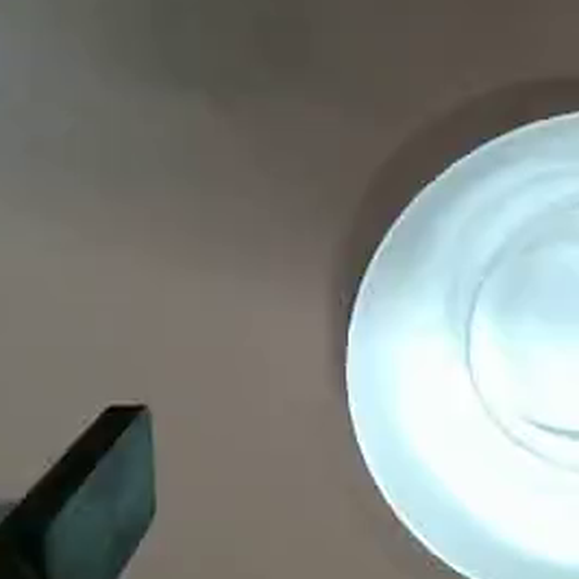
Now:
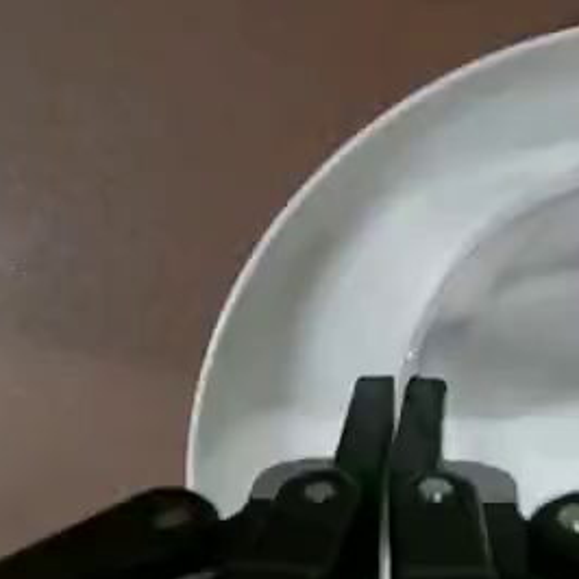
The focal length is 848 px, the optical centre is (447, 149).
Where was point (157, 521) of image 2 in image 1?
on the gripper
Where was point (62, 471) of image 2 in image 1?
[263, 257]
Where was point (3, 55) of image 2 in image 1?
[321, 12]
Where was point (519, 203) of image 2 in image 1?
out of view
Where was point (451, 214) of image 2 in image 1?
[544, 182]
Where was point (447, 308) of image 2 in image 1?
[522, 232]
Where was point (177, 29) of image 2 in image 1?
[425, 31]
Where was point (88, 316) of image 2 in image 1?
[313, 173]
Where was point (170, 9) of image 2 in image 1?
[425, 19]
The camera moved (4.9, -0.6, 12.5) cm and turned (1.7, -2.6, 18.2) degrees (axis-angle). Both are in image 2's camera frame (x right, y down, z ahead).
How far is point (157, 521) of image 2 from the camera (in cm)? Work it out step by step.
In image 1: it moves with the camera, so can't triangulate
Depth ≈ 10.2 cm
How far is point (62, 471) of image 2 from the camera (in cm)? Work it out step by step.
In image 1: (263, 257)
Lens distortion: small
Corrected for the turn = (263, 257) rotated by (-1.7, 2.6, -18.2) degrees = (348, 327)
Disparity in x = 348 − 62 = 286 px
Pixels from centre = 348 − 447 = -99 px
Depth = (focal length × move right − pixels from centre × move ahead) / disparity = (848 × 4.9 − (-99) × 12.5) / 286 = (4155.2 − (-1237.5)) / 286 = 5392.7 / 286 = 18.9 cm
